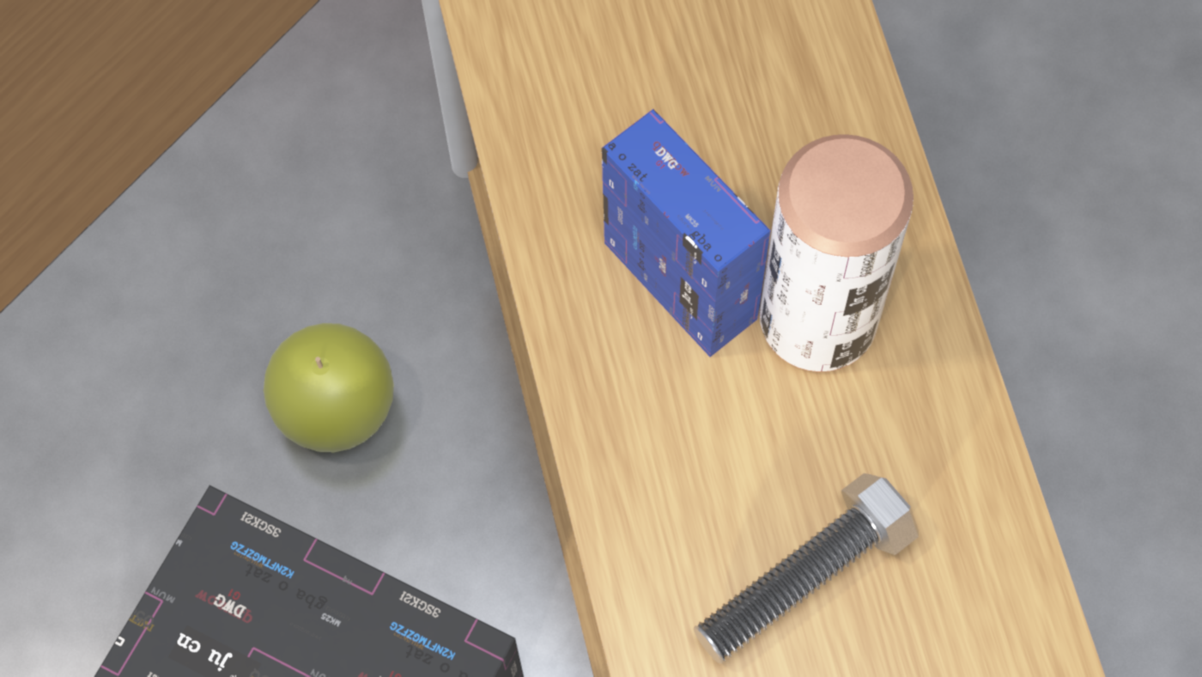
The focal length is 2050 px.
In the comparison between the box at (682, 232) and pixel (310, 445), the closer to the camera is the box at (682, 232).
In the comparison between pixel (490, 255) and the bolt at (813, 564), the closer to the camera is the bolt at (813, 564).
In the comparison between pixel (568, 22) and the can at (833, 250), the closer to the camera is the can at (833, 250).
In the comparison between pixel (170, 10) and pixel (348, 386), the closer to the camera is pixel (348, 386).
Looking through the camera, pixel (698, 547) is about 35.0 inches away.
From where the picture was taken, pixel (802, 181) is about 31.7 inches away.
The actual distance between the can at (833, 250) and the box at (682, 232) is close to 2.8 inches.
